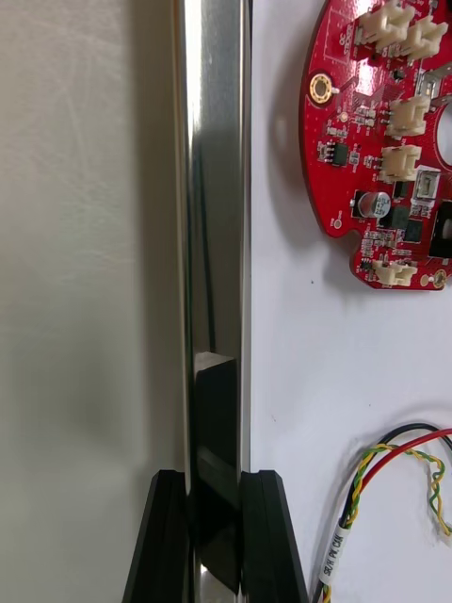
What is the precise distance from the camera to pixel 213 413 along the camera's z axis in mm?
84

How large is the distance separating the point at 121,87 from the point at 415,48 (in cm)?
7.7

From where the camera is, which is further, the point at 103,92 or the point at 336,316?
the point at 336,316

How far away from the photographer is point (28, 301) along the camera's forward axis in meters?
0.09

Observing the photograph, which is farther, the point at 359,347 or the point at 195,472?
the point at 359,347

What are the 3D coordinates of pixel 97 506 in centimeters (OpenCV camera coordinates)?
(-3.3, 5.7, 10.2)

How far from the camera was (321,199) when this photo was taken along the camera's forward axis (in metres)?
0.10

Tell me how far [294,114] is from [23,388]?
3.84 inches

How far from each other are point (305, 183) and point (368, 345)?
0.06m

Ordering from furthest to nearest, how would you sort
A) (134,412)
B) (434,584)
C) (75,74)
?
1. (434,584)
2. (134,412)
3. (75,74)

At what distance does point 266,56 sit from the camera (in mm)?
92

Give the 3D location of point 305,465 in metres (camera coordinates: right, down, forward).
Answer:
(0.029, 0.055, 0.123)

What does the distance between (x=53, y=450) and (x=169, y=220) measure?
66 mm

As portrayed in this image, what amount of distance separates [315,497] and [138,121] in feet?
0.42

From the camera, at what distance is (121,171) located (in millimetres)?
86

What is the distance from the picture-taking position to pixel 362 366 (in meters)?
0.12

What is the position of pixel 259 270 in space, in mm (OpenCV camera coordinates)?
(11, -8, 103)

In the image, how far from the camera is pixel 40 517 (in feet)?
0.32

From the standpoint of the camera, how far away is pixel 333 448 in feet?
0.41

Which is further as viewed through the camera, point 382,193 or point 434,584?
point 434,584

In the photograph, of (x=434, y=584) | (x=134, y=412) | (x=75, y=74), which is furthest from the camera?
(x=434, y=584)

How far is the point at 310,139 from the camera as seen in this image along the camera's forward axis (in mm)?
95

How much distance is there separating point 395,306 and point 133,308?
0.08 meters
